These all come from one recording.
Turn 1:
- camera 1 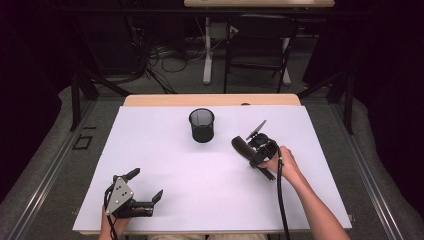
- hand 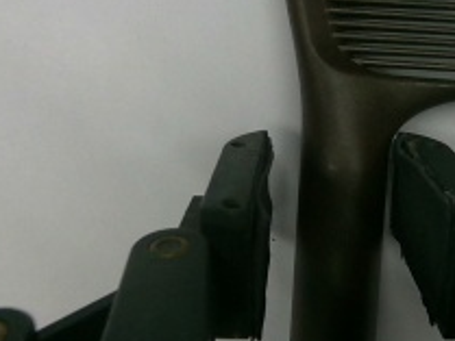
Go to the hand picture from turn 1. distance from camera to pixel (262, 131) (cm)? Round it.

~11 centimeters

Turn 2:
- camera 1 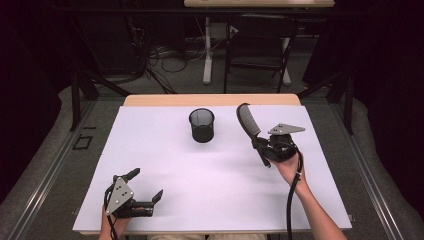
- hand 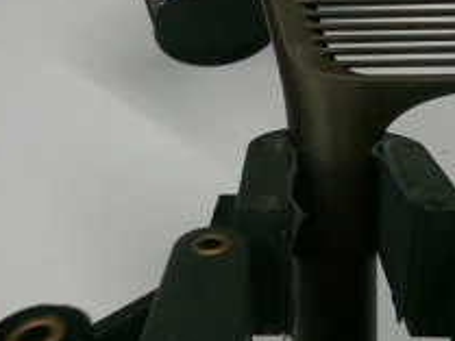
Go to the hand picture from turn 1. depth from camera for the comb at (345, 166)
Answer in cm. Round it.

~8 centimeters

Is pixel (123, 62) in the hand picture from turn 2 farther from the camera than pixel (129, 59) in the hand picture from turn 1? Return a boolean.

true

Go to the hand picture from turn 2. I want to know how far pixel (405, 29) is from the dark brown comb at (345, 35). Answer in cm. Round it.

~1 centimeter

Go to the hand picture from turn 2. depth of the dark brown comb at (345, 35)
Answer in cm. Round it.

~8 centimeters

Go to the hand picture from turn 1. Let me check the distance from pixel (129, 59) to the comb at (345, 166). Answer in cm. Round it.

~6 centimeters

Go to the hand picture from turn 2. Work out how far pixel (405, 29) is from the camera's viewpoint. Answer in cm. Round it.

~8 centimeters

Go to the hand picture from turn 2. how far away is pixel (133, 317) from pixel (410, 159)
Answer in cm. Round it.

~5 centimeters

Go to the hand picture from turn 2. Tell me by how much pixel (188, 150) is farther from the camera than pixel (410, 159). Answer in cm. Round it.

~18 centimeters

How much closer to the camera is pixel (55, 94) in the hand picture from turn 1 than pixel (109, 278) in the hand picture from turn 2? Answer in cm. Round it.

10 centimeters

